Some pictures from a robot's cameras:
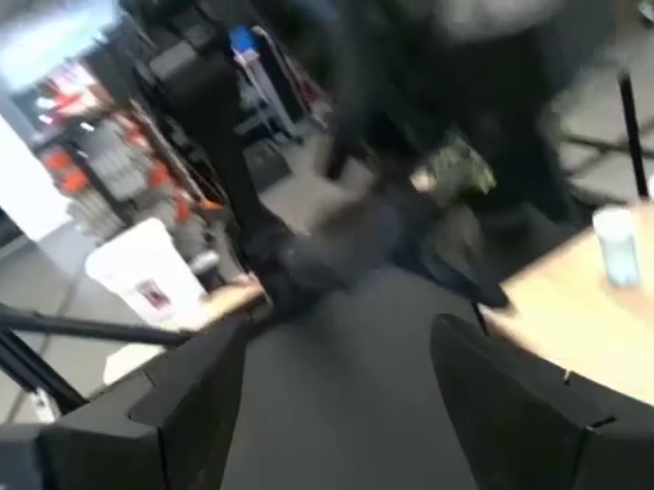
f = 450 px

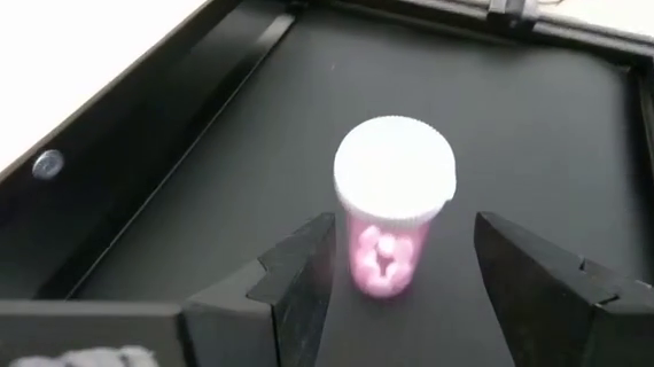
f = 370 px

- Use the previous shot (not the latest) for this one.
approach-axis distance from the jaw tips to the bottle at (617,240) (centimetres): 25.2
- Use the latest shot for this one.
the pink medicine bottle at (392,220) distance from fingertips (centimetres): 2.9
